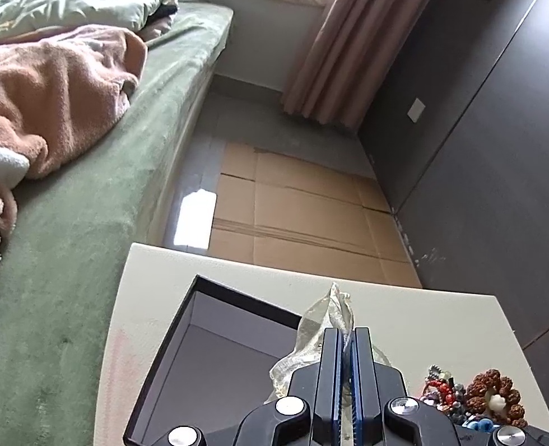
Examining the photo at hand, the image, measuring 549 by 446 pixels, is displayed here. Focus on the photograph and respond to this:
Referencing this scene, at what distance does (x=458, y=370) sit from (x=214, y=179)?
0.992 m

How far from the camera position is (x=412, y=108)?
4.323 ft

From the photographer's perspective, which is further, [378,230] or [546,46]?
[378,230]

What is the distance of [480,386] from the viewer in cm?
25.4

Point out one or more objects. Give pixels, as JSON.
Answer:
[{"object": "gauzy pouch", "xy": [315, 324]}]

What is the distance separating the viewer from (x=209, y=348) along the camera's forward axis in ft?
0.789

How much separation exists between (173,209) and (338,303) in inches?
36.14

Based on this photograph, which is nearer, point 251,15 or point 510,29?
point 510,29

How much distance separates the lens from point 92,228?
288 mm

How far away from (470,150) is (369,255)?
477 millimetres

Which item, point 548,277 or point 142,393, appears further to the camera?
point 548,277

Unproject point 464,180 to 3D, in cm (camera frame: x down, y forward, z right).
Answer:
(-14.1, 94.9, 58.0)

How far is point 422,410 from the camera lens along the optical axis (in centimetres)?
6.7

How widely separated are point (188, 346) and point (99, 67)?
15.39 inches

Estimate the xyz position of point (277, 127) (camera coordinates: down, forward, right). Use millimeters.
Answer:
(-444, 1574, 4)

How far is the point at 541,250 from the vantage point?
2.050ft

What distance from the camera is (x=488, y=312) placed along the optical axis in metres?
0.359

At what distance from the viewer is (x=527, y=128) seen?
0.719 metres
